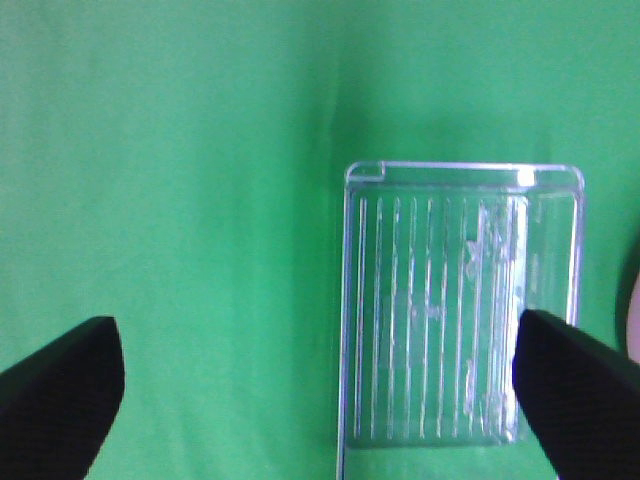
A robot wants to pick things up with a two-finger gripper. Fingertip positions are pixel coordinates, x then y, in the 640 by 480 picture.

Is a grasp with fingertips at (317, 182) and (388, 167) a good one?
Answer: No

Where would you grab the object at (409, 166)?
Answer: [[404, 145], [407, 195]]

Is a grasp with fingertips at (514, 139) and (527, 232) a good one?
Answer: No

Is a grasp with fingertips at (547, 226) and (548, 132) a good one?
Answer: Yes

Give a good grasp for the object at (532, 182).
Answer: [[546, 210], [548, 148]]

